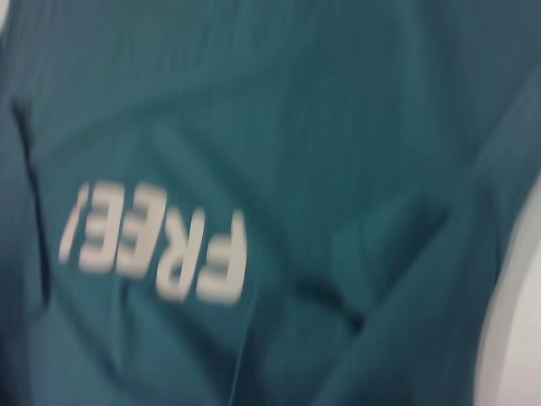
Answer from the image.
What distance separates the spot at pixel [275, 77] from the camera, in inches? 12.7
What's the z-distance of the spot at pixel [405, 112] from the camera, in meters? 0.277
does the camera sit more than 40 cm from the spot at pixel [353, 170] no
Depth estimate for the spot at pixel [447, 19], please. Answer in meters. 0.275
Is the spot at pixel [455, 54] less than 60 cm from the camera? yes
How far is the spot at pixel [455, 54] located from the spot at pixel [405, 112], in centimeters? 3.8
